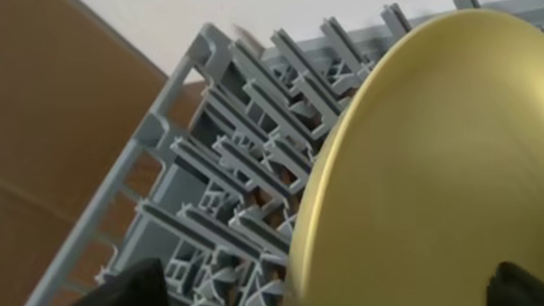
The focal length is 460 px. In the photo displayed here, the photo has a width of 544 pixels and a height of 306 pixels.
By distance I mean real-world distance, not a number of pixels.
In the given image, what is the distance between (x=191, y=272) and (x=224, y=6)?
260 mm

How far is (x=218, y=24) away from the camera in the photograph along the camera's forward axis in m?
0.503

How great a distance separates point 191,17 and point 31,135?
21.9cm

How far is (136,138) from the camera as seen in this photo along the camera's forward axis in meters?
0.408

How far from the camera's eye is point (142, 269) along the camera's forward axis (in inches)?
3.59

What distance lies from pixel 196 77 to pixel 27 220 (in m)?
0.254

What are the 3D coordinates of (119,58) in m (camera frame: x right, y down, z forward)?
(-0.192, -0.121, 0.607)

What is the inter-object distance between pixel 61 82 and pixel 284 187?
332 mm

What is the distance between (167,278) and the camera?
1.322 feet

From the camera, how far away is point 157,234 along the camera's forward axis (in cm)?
40.9

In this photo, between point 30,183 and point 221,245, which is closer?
point 221,245

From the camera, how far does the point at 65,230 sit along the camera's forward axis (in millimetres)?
569

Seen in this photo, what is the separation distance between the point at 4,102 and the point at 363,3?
39.2 cm

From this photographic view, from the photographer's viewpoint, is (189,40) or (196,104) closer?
(196,104)

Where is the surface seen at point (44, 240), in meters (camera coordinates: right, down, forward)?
(-0.251, 0.096, 0.554)

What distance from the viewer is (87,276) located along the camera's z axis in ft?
1.239

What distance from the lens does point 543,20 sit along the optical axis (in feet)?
0.967

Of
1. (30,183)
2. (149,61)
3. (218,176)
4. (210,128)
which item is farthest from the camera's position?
(149,61)

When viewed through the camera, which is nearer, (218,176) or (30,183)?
(218,176)

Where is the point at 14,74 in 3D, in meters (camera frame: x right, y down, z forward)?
(-0.275, -0.086, 0.527)

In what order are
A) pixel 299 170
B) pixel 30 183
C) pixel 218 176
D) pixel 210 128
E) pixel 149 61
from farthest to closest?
pixel 149 61 > pixel 30 183 > pixel 210 128 > pixel 218 176 > pixel 299 170

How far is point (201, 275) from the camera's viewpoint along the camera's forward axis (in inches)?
15.15

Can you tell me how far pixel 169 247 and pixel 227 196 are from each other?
6.4 centimetres
